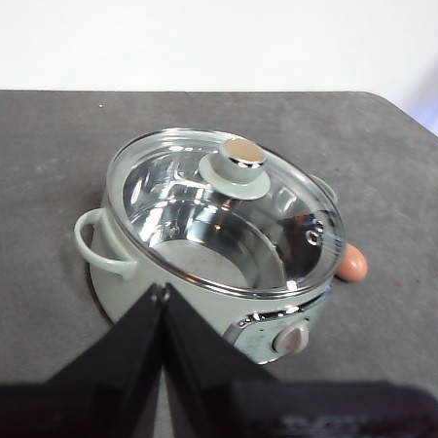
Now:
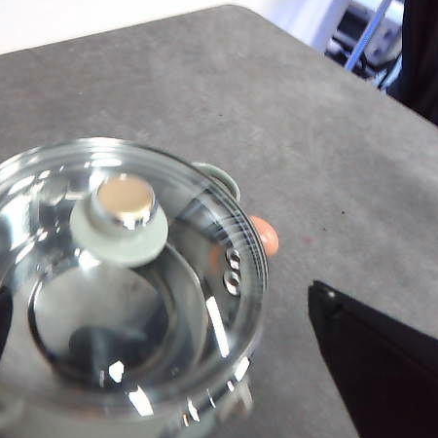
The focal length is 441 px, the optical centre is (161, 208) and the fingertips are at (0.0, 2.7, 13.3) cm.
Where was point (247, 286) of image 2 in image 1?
[325, 250]
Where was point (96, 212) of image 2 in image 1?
[220, 155]
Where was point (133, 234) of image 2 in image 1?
[243, 177]
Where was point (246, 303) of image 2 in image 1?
[322, 264]
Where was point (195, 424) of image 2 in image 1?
[257, 327]
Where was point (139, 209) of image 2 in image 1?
[252, 161]
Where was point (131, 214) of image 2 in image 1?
[245, 160]
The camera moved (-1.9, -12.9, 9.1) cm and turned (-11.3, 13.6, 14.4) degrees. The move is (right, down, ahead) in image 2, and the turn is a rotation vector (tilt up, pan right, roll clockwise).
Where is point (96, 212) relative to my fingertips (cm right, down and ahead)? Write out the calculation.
Match in image 1: (220, 155)
Lens distortion: small
With the camera's turn undone = (220, 155) rotated by (11.3, -13.6, -14.4) degrees = (89, 64)
Parallax in y = 64 − 212 = -148 px
Pixels from centre = 64 − 208 = -144 px
Depth = (focal length × move down − pixels from centre × move ahead) / parallax = (441 × (-12.9) − (-144) × 9.1) / (-148) = (-5688.9 − (-1310.4)) / (-148) = -4378.5 / (-148) = 29.6 cm
Right of the camera = (x − centre x) × depth / focal length = (96 − 161) × 29.6 / 441 = -4.4 cm
Down from the camera = (y − centre y) × depth / focal length = (212 − 208) × 29.6 / 441 = 0.3 cm
From the fingertips = (right, down, depth) − fingertips = (-4.4, 0.3, 29.6) − (0.0, 2.7, 13.3) = (-4.4, -2.4, 16.3) cm
Between the fingers? no
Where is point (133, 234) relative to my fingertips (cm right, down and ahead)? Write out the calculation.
Match in image 1: (243, 177)
Lens distortion: small
With the camera's turn undone = (243, 177) rotated by (11.3, -13.6, -14.4) degrees = (118, 82)
Parallax in y = 82 − 234 = -152 px
Pixels from centre = 82 − 208 = -126 px
Depth = (focal length × move down − pixels from centre × move ahead) / parallax = (441 × (-12.9) − (-126) × 9.1) / (-152) = (-5688.9 − (-1146.6)) / (-152) = -4542.3 / (-152) = 29.9 cm
Right of the camera = (x − centre x) × depth / focal length = (133 − 161) × 29.9 / 441 = -1.9 cm
Down from the camera = (y − centre y) × depth / focal length = (234 − 208) × 29.9 / 441 = 1.8 cm
From the fingertips = (right, down, depth) − fingertips = (-1.9, 1.8, 29.9) − (0.0, 2.7, 13.3) = (-1.9, -0.9, 16.6) cm
Between the fingers? no
